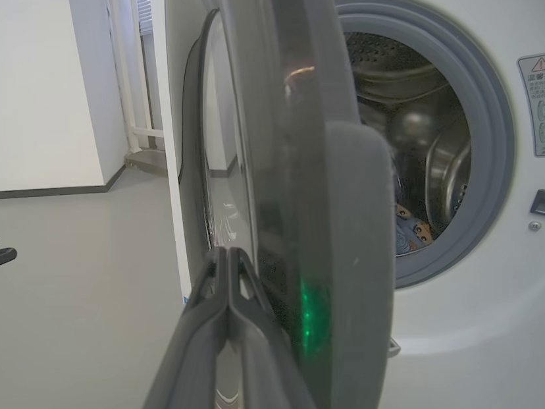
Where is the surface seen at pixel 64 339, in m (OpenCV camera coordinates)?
(-0.468, 0.308, 0.664)

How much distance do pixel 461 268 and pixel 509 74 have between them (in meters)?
0.178

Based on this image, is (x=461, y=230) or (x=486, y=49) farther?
(x=461, y=230)

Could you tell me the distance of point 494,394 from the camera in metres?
0.350

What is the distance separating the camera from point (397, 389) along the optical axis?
41.2cm

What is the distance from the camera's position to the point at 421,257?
36.7cm

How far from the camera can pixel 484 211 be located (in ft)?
1.048

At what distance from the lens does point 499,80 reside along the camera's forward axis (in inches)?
11.05

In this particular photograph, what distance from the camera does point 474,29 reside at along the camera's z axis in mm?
275

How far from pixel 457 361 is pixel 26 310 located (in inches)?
35.80

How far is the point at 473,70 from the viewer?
0.945ft

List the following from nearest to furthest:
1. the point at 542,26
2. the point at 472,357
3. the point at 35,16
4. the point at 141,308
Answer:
the point at 542,26 < the point at 472,357 < the point at 141,308 < the point at 35,16

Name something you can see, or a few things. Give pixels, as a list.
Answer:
- door [310,164]

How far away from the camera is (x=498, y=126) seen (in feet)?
0.962

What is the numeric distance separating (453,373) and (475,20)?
1.101 feet

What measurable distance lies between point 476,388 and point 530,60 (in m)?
0.310

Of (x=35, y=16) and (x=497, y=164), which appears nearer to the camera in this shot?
(x=497, y=164)

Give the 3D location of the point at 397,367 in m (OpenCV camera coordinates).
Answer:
(0.145, 0.191, 0.404)
